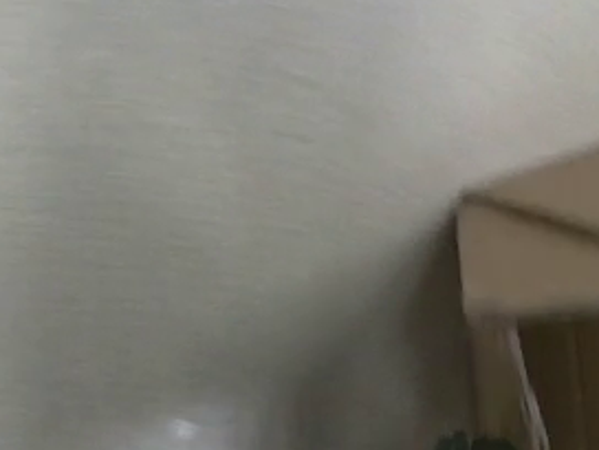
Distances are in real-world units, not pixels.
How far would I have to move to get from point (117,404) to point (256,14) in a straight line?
~65 mm
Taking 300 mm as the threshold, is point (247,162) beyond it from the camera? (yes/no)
no
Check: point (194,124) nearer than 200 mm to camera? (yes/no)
yes
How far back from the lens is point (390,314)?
~177 mm
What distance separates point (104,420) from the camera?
~156 mm
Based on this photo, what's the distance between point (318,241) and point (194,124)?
~30 mm
